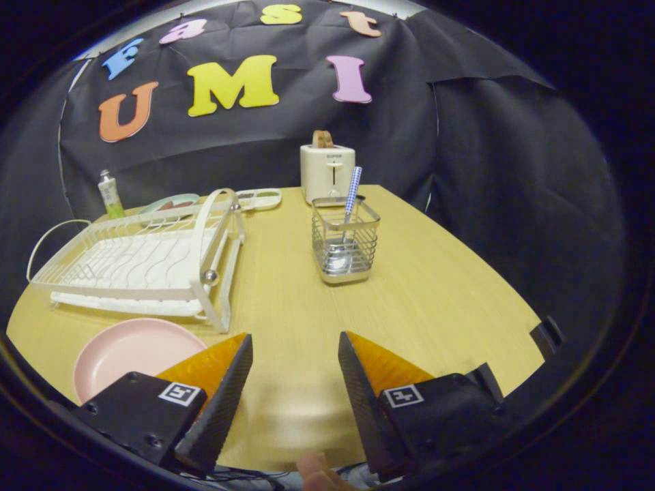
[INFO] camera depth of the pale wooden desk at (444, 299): 25 cm
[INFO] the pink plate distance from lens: 13 cm
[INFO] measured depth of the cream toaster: 48 cm
